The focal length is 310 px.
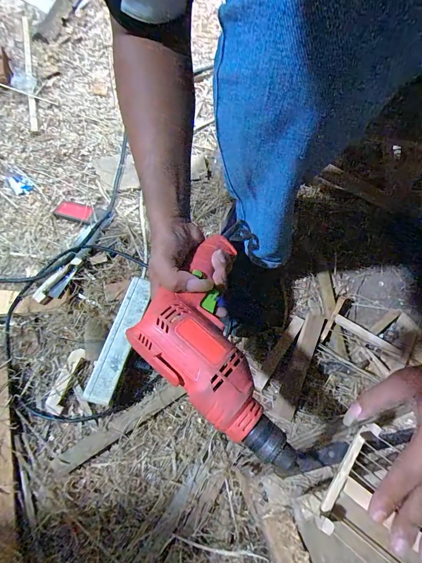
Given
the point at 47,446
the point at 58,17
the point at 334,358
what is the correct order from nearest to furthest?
the point at 47,446 → the point at 334,358 → the point at 58,17

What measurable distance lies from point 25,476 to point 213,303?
0.35 meters

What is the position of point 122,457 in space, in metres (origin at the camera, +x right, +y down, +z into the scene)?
(-0.127, 0.253, 0.452)

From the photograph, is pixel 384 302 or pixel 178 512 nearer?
pixel 178 512

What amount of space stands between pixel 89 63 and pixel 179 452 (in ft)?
2.92

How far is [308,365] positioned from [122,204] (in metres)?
0.46

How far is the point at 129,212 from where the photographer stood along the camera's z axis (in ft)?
2.05

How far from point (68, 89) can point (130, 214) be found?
379 millimetres

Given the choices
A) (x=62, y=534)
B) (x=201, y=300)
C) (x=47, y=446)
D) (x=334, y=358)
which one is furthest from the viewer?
(x=334, y=358)

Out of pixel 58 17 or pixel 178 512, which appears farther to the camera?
pixel 58 17

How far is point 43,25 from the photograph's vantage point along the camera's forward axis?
794 mm

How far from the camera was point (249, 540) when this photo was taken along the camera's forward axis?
15.89 inches

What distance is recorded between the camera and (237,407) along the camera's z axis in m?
0.28

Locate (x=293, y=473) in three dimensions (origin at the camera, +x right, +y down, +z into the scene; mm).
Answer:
(86, 201, 329)

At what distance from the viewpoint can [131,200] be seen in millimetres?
642

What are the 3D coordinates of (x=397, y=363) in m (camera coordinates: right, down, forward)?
(0.317, 0.139, 0.533)

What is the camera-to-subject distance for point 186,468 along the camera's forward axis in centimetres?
45.7

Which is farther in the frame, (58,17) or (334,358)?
(58,17)

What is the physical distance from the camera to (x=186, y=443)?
1.553 ft

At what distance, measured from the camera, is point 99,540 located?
40.5cm

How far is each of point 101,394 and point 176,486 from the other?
0.552 feet

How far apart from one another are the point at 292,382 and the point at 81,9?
1042 millimetres

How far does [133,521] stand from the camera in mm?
421
